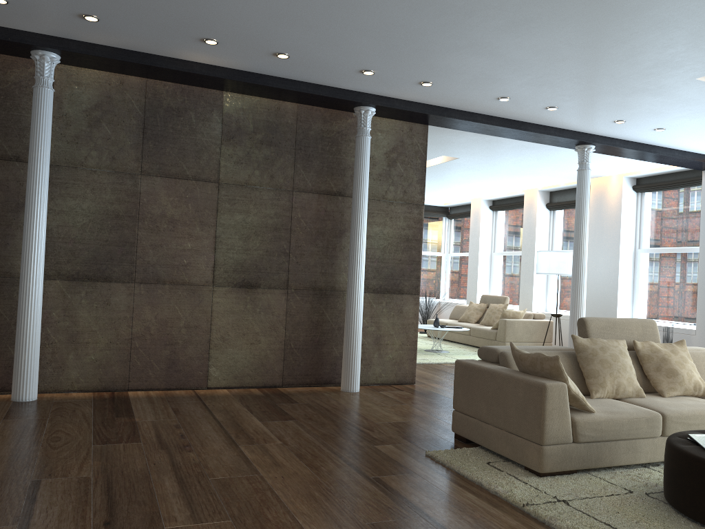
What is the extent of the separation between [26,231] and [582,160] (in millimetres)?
6050

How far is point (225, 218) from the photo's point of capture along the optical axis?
5964mm

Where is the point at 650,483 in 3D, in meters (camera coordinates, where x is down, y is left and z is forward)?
(1.31, -1.79, 3.67)

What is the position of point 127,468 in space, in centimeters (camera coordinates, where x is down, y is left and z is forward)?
(117, 129, 350)

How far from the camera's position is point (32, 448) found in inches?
149

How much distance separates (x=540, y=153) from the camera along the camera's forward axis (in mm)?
8470

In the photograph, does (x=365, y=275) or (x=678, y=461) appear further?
(x=365, y=275)

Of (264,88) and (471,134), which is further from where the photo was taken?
(471,134)

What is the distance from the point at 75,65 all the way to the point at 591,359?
493 centimetres

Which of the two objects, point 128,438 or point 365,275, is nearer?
point 128,438

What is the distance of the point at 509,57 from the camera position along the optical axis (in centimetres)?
493

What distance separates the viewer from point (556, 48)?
4.69 meters

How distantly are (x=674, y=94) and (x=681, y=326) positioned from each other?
467 cm

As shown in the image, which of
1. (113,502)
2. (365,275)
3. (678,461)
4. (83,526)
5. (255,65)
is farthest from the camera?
(365,275)

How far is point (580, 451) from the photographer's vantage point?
148 inches

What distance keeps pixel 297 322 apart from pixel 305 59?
8.43 feet

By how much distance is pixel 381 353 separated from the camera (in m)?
6.63

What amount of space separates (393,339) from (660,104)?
3.57 meters

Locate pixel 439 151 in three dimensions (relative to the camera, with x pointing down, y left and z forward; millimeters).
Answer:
(-1601, -1238, 8681)

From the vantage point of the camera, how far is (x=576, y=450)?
376 centimetres

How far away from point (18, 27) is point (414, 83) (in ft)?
11.0

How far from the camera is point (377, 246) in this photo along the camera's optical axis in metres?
6.61

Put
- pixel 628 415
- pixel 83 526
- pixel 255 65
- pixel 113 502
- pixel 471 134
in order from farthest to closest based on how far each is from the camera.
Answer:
1. pixel 471 134
2. pixel 255 65
3. pixel 628 415
4. pixel 113 502
5. pixel 83 526
